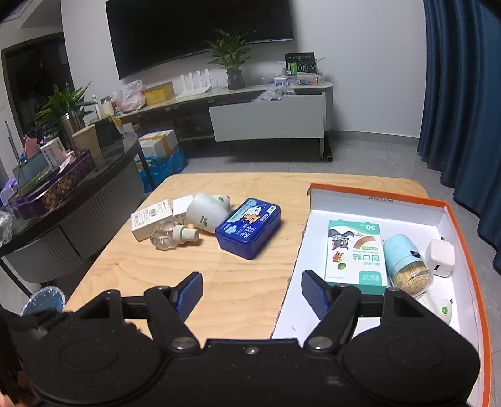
The length of the blue tin near (x=242, y=235) is about nine centimetres.
Taking depth into account, the blue tin near (x=242, y=235) and the orange-rimmed white cardboard box near (x=425, y=219) are twenty-eight centimetres apart.
The blue tin near (x=242, y=235) is approximately six centimetres in width.
The blue tin near (x=242, y=235) sits twenty-nine centimetres from the camera.
